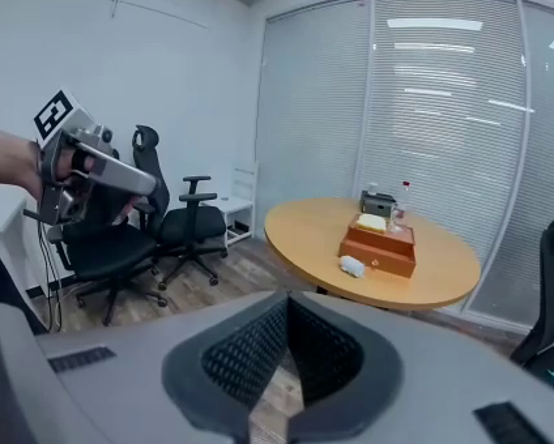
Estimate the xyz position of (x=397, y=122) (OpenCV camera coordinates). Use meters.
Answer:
(0.823, -0.670, 1.096)

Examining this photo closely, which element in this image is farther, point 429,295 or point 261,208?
point 261,208

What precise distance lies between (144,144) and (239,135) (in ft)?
3.71

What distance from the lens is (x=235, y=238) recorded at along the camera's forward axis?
7.048 feet

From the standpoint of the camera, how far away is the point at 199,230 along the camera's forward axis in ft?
4.65

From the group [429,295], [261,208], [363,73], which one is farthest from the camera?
[261,208]

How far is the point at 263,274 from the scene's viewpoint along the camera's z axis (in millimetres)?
1690

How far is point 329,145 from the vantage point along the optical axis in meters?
1.47

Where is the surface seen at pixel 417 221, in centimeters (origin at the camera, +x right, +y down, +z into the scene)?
(82.2, 1.4, 100.4)

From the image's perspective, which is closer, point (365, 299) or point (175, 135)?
point (365, 299)

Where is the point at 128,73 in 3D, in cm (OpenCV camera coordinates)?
(-115.0, -106.8, 105.9)

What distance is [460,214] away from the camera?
99.6 cm

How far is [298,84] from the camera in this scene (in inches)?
58.09

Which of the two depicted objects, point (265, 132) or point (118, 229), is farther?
point (265, 132)

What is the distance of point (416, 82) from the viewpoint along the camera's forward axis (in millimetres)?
929

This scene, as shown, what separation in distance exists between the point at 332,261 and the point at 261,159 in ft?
5.25

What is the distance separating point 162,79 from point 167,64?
0.445ft

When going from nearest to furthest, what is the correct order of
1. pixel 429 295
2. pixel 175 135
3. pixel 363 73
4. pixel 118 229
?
1. pixel 429 295
2. pixel 363 73
3. pixel 118 229
4. pixel 175 135

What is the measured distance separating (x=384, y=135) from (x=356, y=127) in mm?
226

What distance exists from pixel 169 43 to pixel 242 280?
6.803 ft

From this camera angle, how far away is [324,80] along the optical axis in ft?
4.34

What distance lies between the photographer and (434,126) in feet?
3.13

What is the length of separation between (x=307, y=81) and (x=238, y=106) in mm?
790
